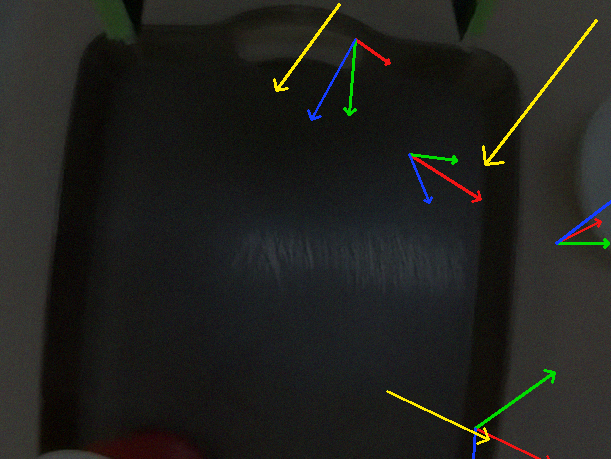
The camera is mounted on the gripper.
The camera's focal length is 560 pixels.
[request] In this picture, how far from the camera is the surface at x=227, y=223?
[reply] That's 0.355 m.
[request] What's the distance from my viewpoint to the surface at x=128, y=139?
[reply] It's roughly 0.363 m from the lens.
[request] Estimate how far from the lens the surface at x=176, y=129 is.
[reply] The depth is 0.362 m.
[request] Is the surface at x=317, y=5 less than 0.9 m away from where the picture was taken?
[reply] Yes
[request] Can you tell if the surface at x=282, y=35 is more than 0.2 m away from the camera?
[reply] Yes
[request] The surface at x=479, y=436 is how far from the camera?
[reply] It's roughly 0.325 m from the lens.
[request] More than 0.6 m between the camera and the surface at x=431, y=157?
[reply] No
